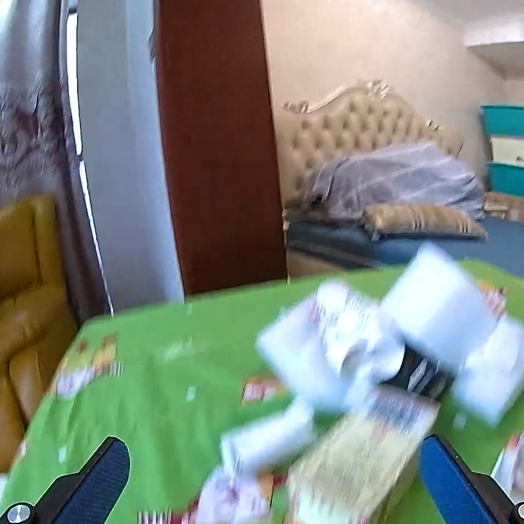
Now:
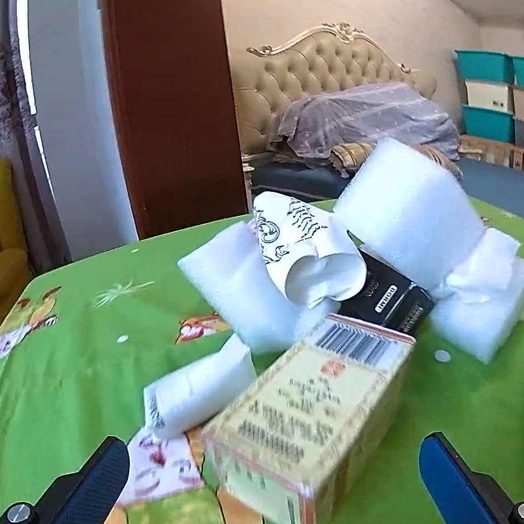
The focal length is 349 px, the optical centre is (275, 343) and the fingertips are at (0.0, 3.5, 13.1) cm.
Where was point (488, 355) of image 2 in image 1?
[497, 419]
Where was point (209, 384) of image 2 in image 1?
[279, 440]
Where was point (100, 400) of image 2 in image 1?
[177, 446]
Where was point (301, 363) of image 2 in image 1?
[357, 429]
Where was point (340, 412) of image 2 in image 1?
[384, 465]
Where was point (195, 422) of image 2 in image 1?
[267, 469]
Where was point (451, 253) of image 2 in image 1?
[470, 341]
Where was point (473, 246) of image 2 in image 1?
[487, 336]
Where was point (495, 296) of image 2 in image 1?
[503, 374]
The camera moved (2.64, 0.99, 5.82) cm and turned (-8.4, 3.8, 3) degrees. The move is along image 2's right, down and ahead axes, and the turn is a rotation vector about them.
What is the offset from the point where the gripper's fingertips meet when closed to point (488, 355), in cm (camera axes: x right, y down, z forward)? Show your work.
Match in image 1: (497, 419)
Lens distortion: too large to triangulate
Depth ≈ 20.7 cm
Right of the camera ≈ 14.6 cm
Down from the camera ≈ 0.8 cm
From the fingertips = (right, down, depth) - fingertips = (14.6, 0.8, 20.7) - (0.0, 3.5, 13.1) = (14.6, -2.7, 7.6) cm
Between the fingers? no
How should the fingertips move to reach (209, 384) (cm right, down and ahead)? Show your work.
Match in image 1: (279, 440)
Lens distortion: small
With the camera's turn undone = (279, 440) rotated by (8.4, -3.8, -3) degrees = (260, 387)
Disparity in x = 260 - 209 = 51 px
Pixels from centre = 260 - 275 = -15 px
Depth = (focal length · move right - pixels from centre · move ahead) / disparity = (349 · 2.64 - (-15) · 5.82) / 51 = (921.36 - (-87.3)) / 51 = 1008.66 / 51 = 19.8 cm
Right of the camera ≈ -3.9 cm
Down from the camera ≈ 2.4 cm
From the fingertips = (right, down, depth) - fingertips = (-3.9, 2.4, 19.8) - (0.0, 3.5, 13.1) = (-3.9, -1.1, 6.7) cm
Between the fingers? no
